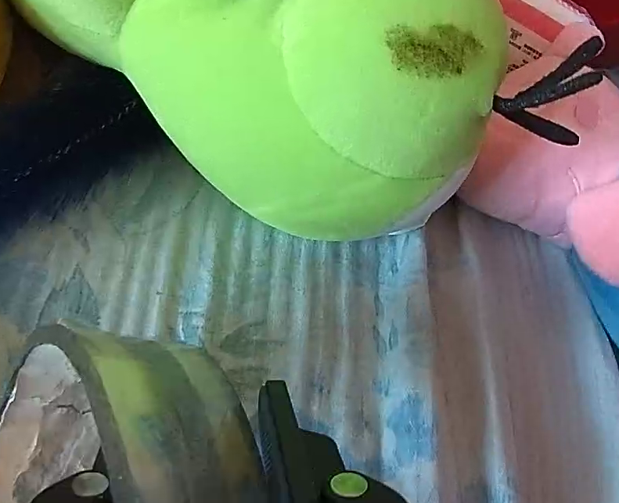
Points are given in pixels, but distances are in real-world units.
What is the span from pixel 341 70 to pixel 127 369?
7.8 cm

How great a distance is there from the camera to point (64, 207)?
16.7 centimetres

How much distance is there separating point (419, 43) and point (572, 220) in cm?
12.1

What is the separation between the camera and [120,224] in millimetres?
168

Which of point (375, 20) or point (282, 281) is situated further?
point (282, 281)

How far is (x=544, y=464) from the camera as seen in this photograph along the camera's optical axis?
154 mm

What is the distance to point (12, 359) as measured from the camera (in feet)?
0.43

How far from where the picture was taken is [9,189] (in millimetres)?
155

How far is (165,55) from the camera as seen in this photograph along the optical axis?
0.12m

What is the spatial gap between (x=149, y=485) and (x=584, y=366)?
0.18m

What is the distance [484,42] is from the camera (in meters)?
0.10

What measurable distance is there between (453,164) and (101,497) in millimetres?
111

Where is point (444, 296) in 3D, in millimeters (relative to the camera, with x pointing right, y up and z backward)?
(53, -17, -183)

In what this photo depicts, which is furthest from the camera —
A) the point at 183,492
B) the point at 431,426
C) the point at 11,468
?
the point at 431,426

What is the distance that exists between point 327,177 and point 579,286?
0.513ft

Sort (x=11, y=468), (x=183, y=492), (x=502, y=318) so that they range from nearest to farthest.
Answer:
(x=183, y=492)
(x=11, y=468)
(x=502, y=318)

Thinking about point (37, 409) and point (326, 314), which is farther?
point (326, 314)

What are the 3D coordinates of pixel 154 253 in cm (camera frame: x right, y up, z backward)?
(-5.5, 0.0, -16.5)

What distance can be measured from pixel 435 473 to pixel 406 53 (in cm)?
12.5

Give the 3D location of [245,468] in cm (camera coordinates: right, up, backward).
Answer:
(-1.2, -4.5, -9.2)

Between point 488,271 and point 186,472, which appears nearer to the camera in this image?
point 186,472

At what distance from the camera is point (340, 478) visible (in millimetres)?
83

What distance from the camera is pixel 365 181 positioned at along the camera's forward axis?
121 millimetres
